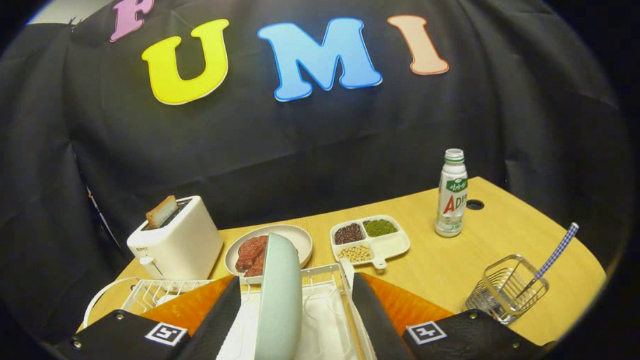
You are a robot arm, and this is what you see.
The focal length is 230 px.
Input: If you measured straight from the spot at pixel (214,156) to the spot at pixel (327,90) with a ruler, what would you get?
[A] 42.4 cm
[B] 23.2 cm
Output: A
Input: If you measured straight from the spot at pixel (470,150) to the spot at pixel (202,298) with a ruler, what would you get?
[A] 98.6 cm
[B] 46.3 cm
Output: A
Input: If you measured straight from the spot at pixel (447,188) to the spot at pixel (315,216) with a ruler, what would you get?
[A] 36.6 cm
[B] 23.1 cm
Output: A
Input: Could you estimate how far the spot at pixel (214,156) is from the camera?
[A] 138.1 cm
[B] 66.0 cm
[C] 31.5 cm
[D] 289.1 cm
Output: B
Input: The spot at pixel (470,150) is how far from the camera?
[A] 147.9 cm
[B] 78.2 cm
Output: B
Input: Does the spot at pixel (447,188) lie farther from the camera than the spot at pixel (391,218)?
[A] Yes
[B] No
Output: B
